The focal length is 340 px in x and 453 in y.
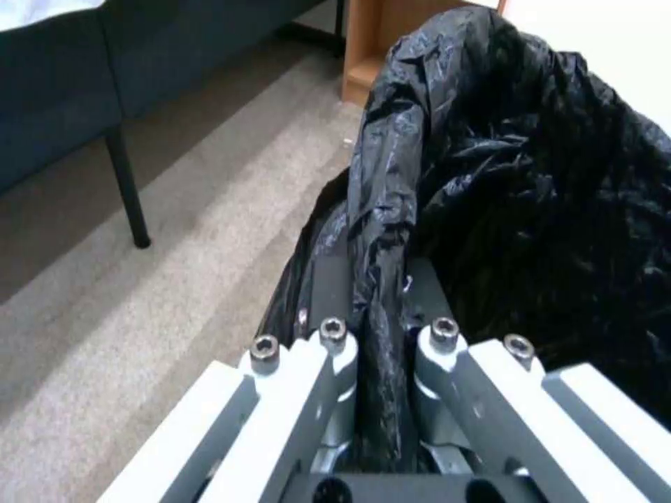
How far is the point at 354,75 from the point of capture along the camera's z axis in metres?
1.05

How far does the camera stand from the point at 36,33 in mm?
377

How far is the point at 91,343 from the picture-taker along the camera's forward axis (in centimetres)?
51.1

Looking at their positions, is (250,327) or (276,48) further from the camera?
(276,48)

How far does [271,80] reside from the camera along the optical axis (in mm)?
1118

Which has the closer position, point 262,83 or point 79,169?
point 79,169

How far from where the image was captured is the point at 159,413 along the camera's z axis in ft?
1.51

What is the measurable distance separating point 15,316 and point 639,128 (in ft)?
2.46

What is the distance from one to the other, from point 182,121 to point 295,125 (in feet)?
1.00

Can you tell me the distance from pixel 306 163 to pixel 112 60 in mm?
457

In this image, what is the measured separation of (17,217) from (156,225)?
0.25 m

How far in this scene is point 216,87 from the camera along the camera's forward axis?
1.05 m

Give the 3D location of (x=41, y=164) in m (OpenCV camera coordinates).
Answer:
(-0.366, -0.079, 0.418)

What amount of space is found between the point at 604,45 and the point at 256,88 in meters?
1.05

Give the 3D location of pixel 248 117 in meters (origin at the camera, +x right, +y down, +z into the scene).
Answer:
(-0.249, -0.282, 0.967)

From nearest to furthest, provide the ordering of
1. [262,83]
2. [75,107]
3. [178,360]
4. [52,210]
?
[75,107]
[178,360]
[52,210]
[262,83]

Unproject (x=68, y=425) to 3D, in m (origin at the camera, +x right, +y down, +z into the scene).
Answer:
(-0.350, 0.172, 0.439)

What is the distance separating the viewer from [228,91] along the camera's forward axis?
1.05m

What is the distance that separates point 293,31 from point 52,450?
128.0cm

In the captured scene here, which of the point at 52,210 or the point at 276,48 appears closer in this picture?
the point at 52,210

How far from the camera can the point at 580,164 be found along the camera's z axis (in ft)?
0.59

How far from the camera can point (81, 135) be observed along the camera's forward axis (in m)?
0.46

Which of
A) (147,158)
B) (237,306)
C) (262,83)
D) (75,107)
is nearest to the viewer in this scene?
(75,107)
